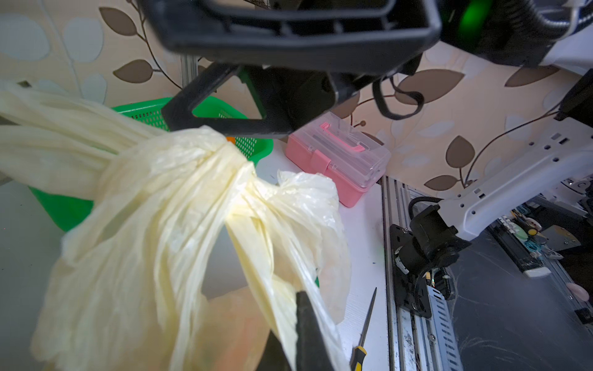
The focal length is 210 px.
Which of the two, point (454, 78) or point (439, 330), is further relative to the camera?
point (454, 78)

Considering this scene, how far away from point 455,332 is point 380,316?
0.506 ft

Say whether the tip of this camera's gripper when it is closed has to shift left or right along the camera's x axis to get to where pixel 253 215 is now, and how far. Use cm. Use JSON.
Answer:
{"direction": "left", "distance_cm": 1.9}

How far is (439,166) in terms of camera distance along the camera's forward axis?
0.639 meters

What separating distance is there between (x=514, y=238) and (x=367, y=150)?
0.521 m

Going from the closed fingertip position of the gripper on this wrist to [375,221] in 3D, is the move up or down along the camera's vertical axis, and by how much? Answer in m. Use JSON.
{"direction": "down", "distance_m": 0.040}

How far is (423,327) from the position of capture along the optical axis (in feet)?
1.242

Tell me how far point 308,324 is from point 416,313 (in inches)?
16.97

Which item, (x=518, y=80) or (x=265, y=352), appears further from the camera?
(x=518, y=80)

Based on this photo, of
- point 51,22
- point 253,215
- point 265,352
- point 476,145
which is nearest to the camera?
point 265,352

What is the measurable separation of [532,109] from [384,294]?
55.1 centimetres

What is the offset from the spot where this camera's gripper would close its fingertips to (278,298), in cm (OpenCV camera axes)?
(-0.7, -0.9, -1.5)

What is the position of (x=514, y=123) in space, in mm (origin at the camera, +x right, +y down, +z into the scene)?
(555, -144, 522)

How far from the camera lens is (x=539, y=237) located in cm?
63.8

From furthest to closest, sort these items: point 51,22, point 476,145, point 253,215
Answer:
point 476,145
point 51,22
point 253,215

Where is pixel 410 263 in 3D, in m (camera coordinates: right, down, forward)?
(0.240, 0.155, 0.432)

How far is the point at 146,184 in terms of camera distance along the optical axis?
73mm

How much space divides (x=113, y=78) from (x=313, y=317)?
66.6cm

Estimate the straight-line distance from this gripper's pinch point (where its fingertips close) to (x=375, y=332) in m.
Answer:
0.347

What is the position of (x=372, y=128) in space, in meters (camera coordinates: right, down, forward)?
(0.237, -0.161, 0.637)

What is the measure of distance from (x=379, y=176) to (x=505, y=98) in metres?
0.341

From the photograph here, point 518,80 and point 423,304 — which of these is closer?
point 423,304

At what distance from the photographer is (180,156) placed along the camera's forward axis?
80mm

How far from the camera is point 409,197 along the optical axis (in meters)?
0.654

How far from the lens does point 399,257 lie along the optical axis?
1.484 feet

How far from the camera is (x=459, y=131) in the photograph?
57.0cm

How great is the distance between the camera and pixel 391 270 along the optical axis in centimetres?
45.0
